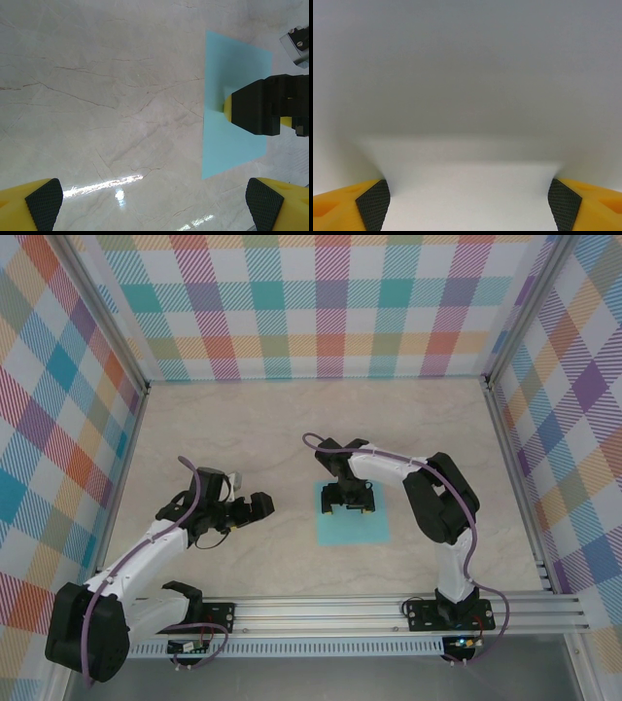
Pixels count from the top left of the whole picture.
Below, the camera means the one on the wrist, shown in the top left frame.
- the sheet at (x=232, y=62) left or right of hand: Right
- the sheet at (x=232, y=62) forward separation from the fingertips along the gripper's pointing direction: 20.6 centimetres
